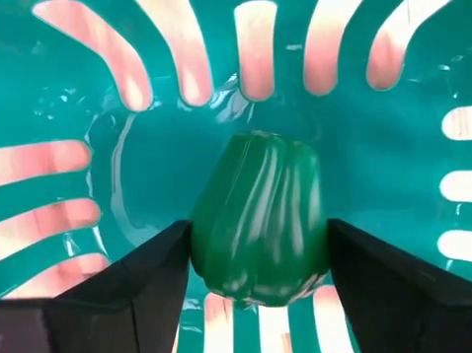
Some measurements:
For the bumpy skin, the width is 0.041m.
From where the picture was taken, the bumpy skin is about 0.092m away.
